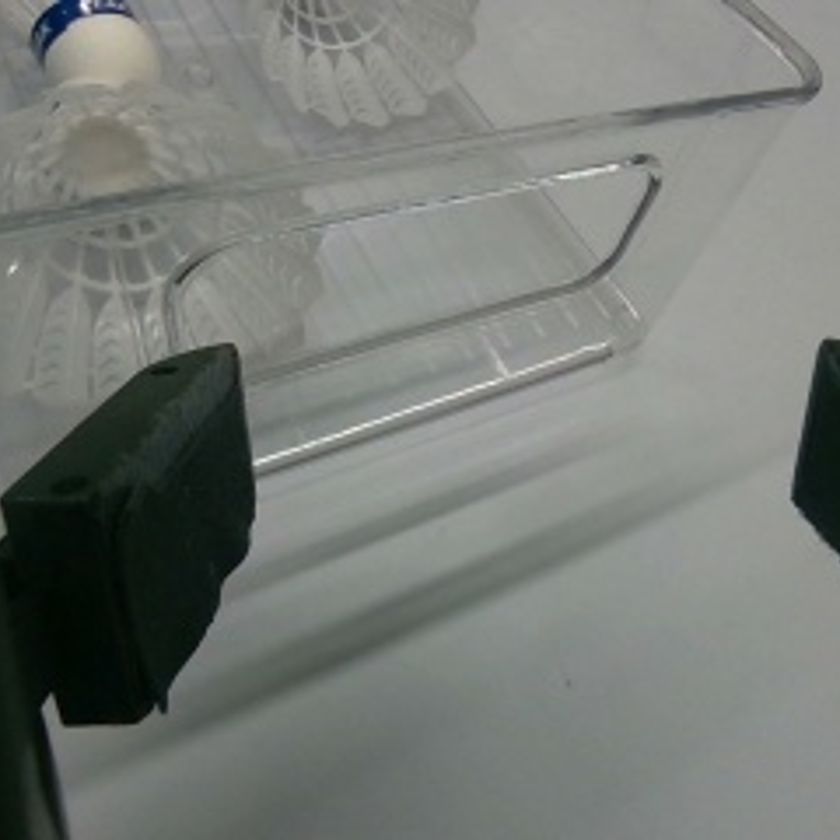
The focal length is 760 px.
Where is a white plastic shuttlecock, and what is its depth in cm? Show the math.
Pixel: (362, 57)
Endpoints: (264, 63), (453, 63)
Size in pixels = 453 - 264 = 189 px
True size ≈ 5.9 cm
Distance from the camera = focal length · true size / size in pixels = 760 · 5.9 / 189 = 23.7 cm
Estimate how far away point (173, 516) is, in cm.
8.0
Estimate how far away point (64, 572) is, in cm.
6.9
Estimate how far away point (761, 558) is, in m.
0.173
